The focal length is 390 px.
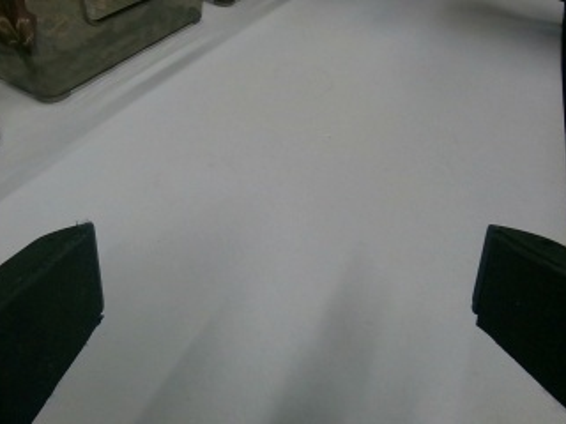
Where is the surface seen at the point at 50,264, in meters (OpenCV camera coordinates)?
(-0.042, 0.009, 0.066)

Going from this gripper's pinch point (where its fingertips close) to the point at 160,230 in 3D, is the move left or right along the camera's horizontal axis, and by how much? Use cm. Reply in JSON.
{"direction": "left", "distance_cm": 5.3}

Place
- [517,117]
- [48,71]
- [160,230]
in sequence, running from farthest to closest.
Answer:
[517,117]
[48,71]
[160,230]

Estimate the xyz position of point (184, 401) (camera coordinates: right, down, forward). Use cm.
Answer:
(-3.2, 6.1, 12.1)

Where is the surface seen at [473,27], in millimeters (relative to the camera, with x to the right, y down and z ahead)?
(176, -173, 371)

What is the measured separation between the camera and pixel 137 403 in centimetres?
11.8

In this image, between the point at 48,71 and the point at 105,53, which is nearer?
the point at 48,71

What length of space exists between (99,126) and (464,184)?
0.200 m

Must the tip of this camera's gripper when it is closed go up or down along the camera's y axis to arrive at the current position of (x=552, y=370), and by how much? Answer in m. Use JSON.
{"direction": "down", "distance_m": 0.021}

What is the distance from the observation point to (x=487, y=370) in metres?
0.150

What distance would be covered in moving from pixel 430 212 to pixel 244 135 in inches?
4.15

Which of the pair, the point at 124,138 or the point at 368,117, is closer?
the point at 124,138

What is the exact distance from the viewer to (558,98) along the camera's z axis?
0.304 metres

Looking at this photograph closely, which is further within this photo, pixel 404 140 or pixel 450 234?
pixel 404 140

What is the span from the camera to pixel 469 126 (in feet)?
0.848

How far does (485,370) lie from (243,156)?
14.1 cm

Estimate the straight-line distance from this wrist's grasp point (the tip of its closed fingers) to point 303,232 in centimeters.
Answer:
6.3

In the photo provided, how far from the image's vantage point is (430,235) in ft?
0.620

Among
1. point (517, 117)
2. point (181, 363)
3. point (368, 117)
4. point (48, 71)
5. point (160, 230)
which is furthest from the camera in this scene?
point (517, 117)

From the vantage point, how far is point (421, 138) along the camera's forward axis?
241mm

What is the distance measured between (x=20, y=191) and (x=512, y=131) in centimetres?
28.8

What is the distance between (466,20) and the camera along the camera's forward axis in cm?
38.2

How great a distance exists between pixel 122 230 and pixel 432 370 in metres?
0.133

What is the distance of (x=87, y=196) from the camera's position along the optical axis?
0.542 ft

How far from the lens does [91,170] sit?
0.176m

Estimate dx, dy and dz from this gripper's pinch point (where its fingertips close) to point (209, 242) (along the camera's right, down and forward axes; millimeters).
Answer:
(-32, 6, 48)

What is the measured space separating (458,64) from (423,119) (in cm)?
9.7
